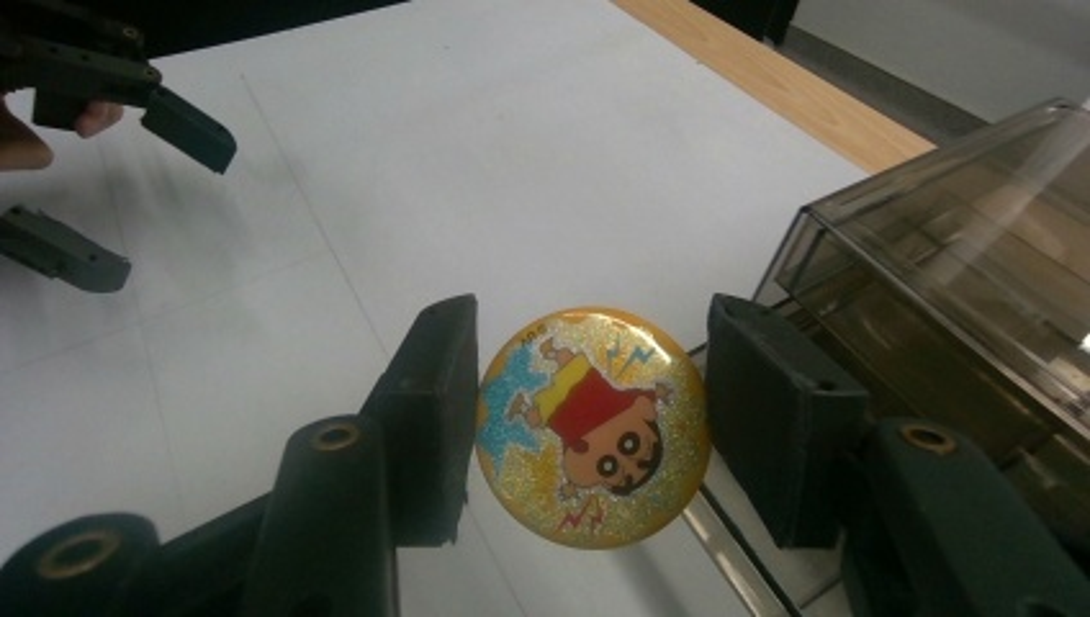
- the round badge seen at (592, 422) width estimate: 3.5 cm
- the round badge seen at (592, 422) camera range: 8.4 cm
